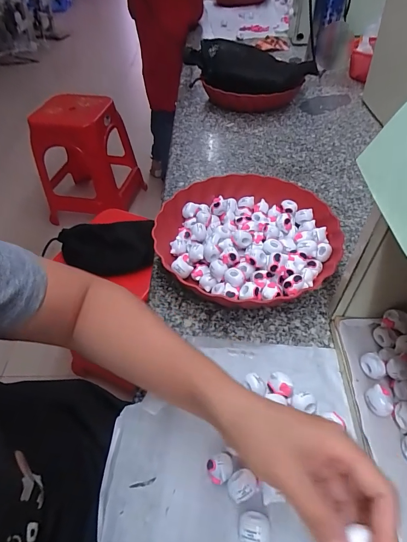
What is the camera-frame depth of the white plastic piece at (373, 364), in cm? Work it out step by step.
Edges: (373, 352), (373, 379)
Physical size across the line of sight ≈ 2.7 cm
Size in the image = 379 - 352 = 27 px
Focal length ≈ 340 px
Depth = focal length * physical size / size in the image = 340 * 2.7 / 27 = 34.0 cm
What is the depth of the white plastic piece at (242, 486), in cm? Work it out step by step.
Edges: (230, 497), (254, 475)
Physical size across the line of sight ≈ 2.7 cm
Size in the image = sqrt((254 - 230)^2 + (497 - 475)^2) = 33 px
Depth = focal length * physical size / size in the image = 340 * 2.7 / 33 = 27.8 cm
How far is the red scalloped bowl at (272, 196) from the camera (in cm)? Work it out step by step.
Edges: (152, 238), (344, 238)
Physical size across the line of sight ≈ 26.4 cm
Size in the image = 344 - 152 = 192 px
Depth = focal length * physical size / size in the image = 340 * 26.4 / 192 = 46.8 cm
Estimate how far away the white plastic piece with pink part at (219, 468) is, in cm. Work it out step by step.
Edges: (221, 452), (221, 485)
Physical size across the line of sight ≈ 2.8 cm
Size in the image = 485 - 452 = 33 px
Depth = focal length * physical size / size in the image = 340 * 2.8 / 33 = 28.8 cm
